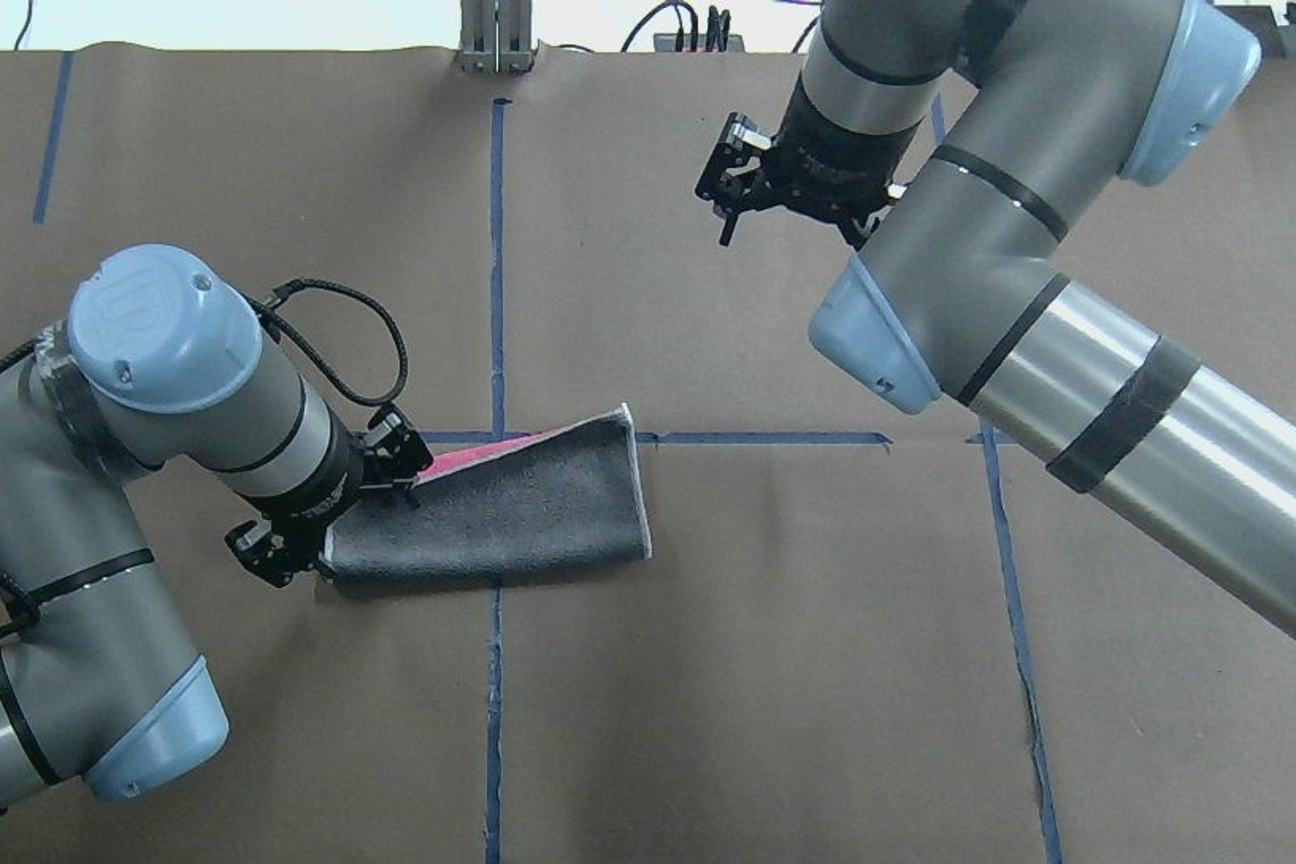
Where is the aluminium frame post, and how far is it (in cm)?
(495, 35), 99.2 cm
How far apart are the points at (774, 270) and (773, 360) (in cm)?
8.8
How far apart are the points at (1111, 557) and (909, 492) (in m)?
0.16
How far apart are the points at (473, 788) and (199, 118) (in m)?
0.66
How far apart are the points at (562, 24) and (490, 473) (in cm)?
60.6
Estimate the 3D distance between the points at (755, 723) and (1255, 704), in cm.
37.4
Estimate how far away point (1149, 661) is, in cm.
83.4
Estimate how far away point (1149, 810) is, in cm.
79.6
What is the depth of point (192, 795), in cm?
79.5
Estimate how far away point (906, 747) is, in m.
0.81
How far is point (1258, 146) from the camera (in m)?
1.01
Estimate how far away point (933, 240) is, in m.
0.52
